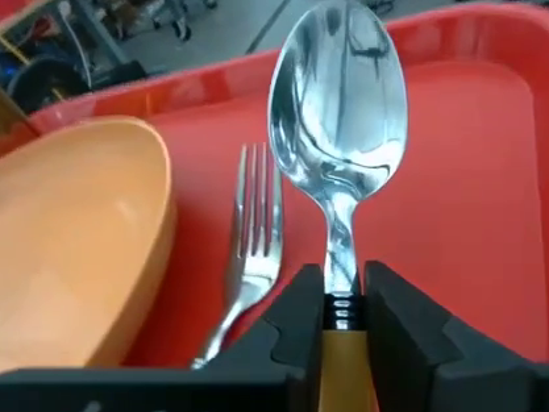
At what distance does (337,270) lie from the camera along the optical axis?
0.102m

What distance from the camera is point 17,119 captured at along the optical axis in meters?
0.326

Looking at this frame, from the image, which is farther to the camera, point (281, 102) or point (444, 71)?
point (444, 71)

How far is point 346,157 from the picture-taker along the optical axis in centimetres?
11.5

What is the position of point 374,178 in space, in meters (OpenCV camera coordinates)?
(0.027, -0.007, 0.114)

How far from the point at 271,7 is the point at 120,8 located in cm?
150.8

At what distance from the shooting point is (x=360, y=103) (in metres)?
0.117

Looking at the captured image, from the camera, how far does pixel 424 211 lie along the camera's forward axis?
0.154m

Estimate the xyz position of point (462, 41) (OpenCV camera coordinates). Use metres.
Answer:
(0.096, -0.084, 0.212)

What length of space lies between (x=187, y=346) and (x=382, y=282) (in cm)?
9.3

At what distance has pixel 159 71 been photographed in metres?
3.084

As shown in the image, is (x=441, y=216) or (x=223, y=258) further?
(x=223, y=258)

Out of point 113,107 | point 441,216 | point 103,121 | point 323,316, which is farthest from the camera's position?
point 113,107

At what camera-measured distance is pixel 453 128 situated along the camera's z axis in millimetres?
178

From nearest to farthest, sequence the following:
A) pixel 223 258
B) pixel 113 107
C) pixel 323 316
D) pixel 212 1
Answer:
1. pixel 323 316
2. pixel 223 258
3. pixel 113 107
4. pixel 212 1

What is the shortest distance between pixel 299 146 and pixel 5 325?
0.177m

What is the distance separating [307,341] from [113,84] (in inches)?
116.37

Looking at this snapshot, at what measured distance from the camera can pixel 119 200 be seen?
0.230 m

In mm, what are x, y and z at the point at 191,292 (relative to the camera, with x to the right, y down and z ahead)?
(-33, 35, 175)

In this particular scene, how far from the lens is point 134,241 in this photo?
0.688 ft

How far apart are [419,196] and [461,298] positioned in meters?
0.046

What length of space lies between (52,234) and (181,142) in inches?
3.55
